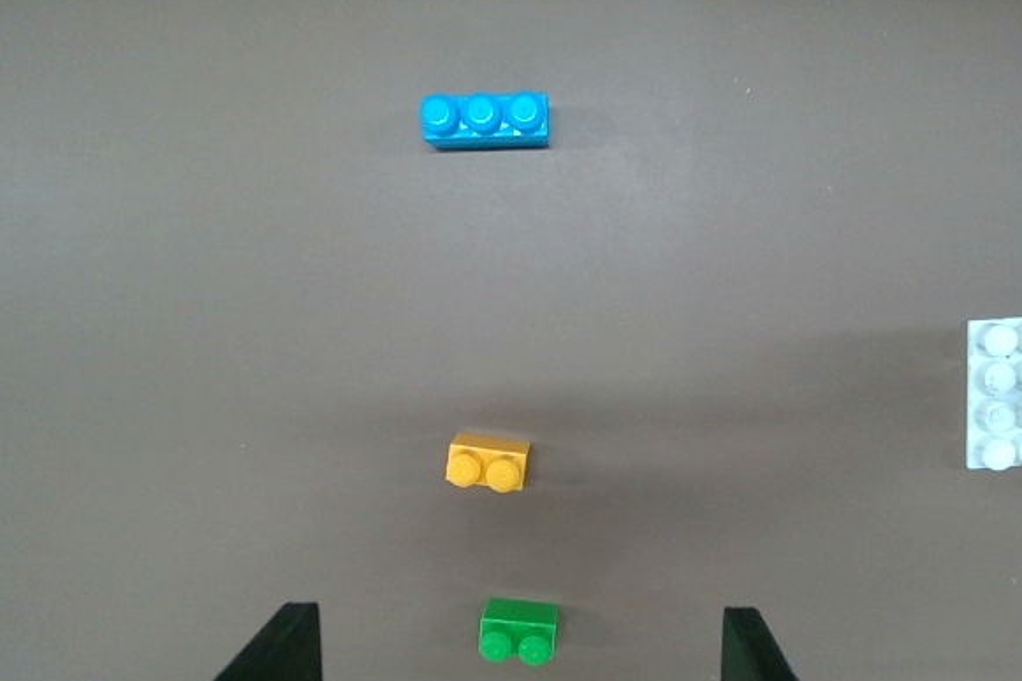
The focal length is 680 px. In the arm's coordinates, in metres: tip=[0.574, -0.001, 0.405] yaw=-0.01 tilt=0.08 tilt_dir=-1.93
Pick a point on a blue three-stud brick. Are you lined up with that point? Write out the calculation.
Blue three-stud brick: at (479, 122)
Spot straight below the gripper: (569, 356)
Gap right in the picture ≈ -0.063 m
Gap up in the picture ≈ 0.183 m
Picture right, in the arm's axes = (cos(yaw), sin(yaw)) = (cos(-0.01), sin(-0.01)) = (1.000, -0.010)
Picture up, in the arm's axes = (-sin(yaw), cos(yaw)) = (0.010, 1.000)
Move = gap right · picture right + gap up · picture up = -0.063 · (1.000, -0.010) + 0.183 · (0.010, 1.000) = (-0.061, 0.184) m
Target = tip + move = (0.574, -0.001) + (-0.061, 0.184) = (0.513, 0.183) m
Distance to move = √((-0.061)² + 0.184²) = 0.194 m
Lined up (within 0.02 m)? 0.194 ≥ 0.02, so no
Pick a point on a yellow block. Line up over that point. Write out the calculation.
Yellow block: at (495, 461)
Spot straight below the gripper: (569, 356)
Gap right in the picture ≈ -0.059 m
Gap up in the picture ≈ -0.076 m
Picture right, in the arm's axes = (cos(yaw), sin(yaw)) = (cos(-0.01), sin(-0.01)) = (1.000, -0.010)
Picture up, in the arm's axes = (-sin(yaw), cos(yaw)) = (0.010, 1.000)
Move = gap right · picture right + gap up · picture up = -0.059 · (1.000, -0.010) + (-0.076) · (0.010, 1.000) = (-0.060, -0.075) m
Target = tip + move = (0.574, -0.001) + (-0.060, -0.075) = (0.514, -0.076) m
Distance to move = √((-0.060)² + (-0.075)²) = 0.096 m
Already lined up (within 0.02 m)? 0.096 ≥ 0.02, so no
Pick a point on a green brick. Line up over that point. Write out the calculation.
Green brick: at (518, 627)
Spot straight below the gripper: (569, 356)
Gap right in the picture ≈ -0.047 m
Gap up in the picture ≈ -0.221 m
Picture right, in the arm's axes = (cos(yaw), sin(yaw)) = (cos(-0.01), sin(-0.01)) = (1.000, -0.010)
Picture up, in the arm's axes = (-sin(yaw), cos(yaw)) = (0.010, 1.000)
Move = gap right · picture right + gap up · picture up = -0.047 · (1.000, -0.010) + (-0.221) · (0.010, 1.000) = (-0.049, -0.221) m
Target = tip + move = (0.574, -0.001) + (-0.049, -0.221) = (0.525, -0.222) m
Distance to move = √((-0.049)² + (-0.221)²) = 0.226 m
Already lined up (within 0.02 m)? 0.226 ≥ 0.02, so no
